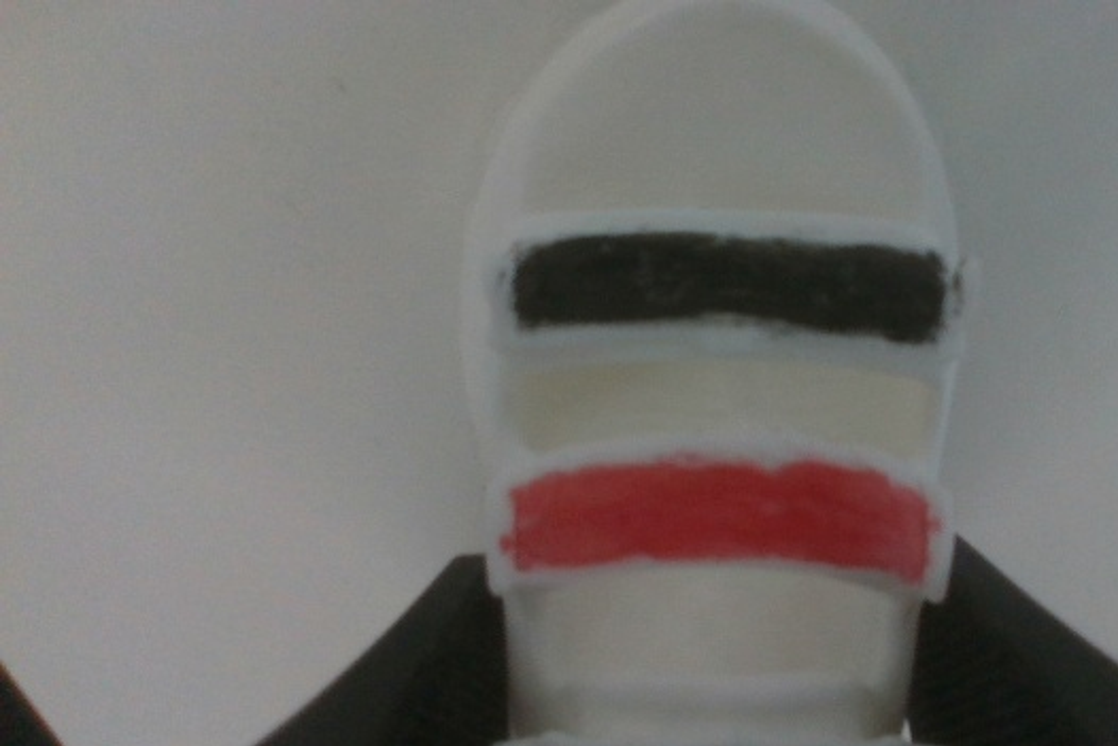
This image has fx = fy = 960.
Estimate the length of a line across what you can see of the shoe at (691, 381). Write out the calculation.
True size ≈ 6.2 cm
Endpoints: (466, 381), (951, 381)
Apparent size = 951 − 466 = 485 px
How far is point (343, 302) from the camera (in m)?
0.125
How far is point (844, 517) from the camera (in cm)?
8.3
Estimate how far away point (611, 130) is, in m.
0.088
